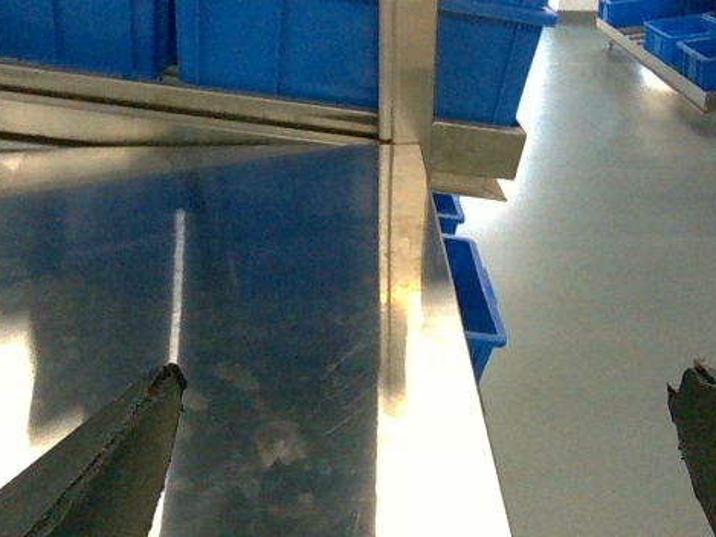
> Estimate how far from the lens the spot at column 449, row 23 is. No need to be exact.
29 inches.
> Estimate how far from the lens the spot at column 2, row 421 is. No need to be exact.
14 inches.
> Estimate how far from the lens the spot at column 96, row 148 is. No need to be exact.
29 inches.
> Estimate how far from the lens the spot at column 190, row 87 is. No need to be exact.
30 inches.
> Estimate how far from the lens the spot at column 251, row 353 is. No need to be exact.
17 inches.
